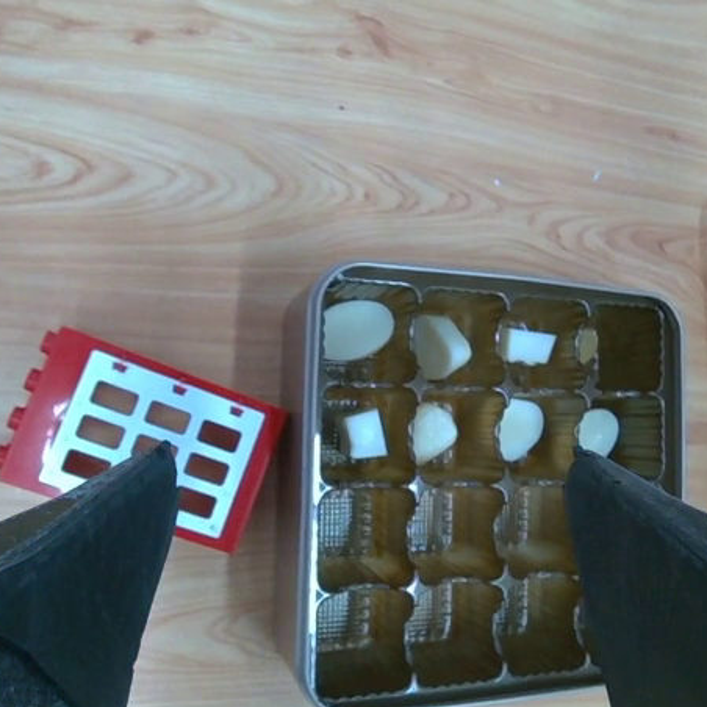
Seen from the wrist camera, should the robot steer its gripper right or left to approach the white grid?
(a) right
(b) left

b

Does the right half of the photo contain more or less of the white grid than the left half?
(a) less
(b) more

a

